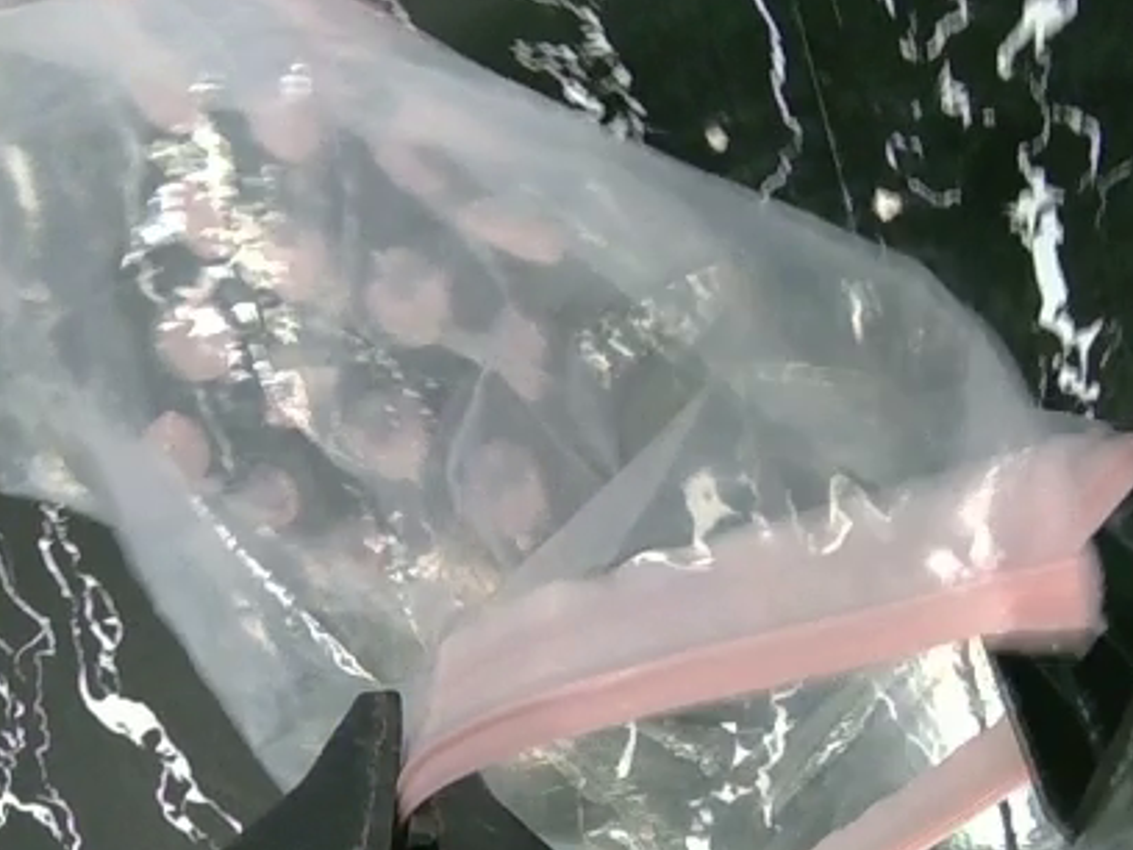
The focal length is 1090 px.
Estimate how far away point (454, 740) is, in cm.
12.7
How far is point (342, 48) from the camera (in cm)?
32.3
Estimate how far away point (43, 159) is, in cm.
35.5
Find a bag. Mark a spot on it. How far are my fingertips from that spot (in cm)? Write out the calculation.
Where the fingertips would meet: pixel (409, 728), depth ≈ 14.9 cm
Bag: pixel (454, 398), depth ≈ 33.4 cm
Ahead = object depth − fingertip depth = 33.4 − 14.9 = 18.5 cm
Right of the fingertips ≈ 1.1 cm
Down from the fingertips ≈ -7.7 cm
Total distance = √(ahead² + right² + down²) = √(18.5² + 1.1² + (-7.7)²) = 20.1 cm
